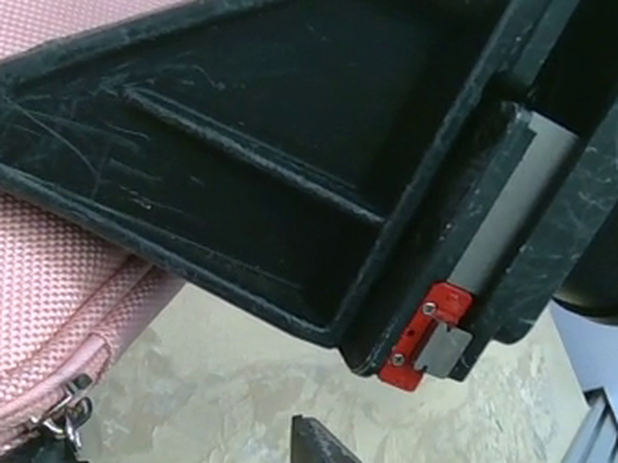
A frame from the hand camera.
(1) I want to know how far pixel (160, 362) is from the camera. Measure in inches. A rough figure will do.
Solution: 10 in
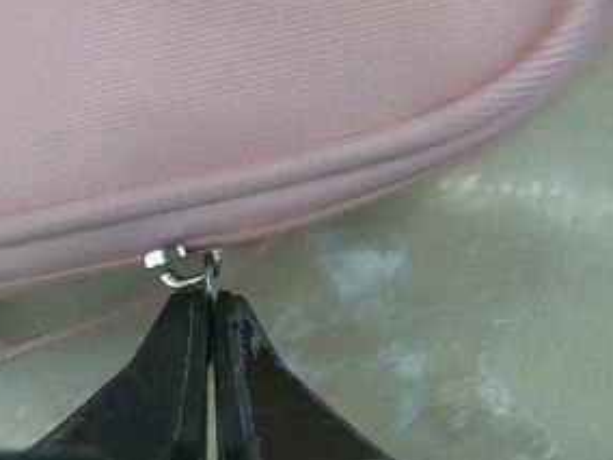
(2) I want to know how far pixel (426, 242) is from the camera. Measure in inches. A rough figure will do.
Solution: 9 in
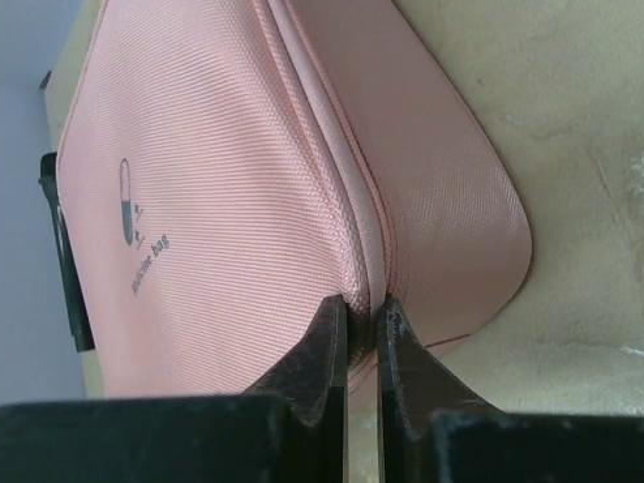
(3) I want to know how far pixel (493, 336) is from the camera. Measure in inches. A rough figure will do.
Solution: 8 in
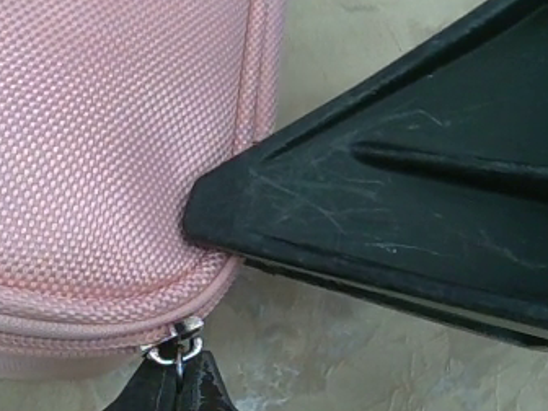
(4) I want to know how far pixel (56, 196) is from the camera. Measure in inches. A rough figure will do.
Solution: 4 in
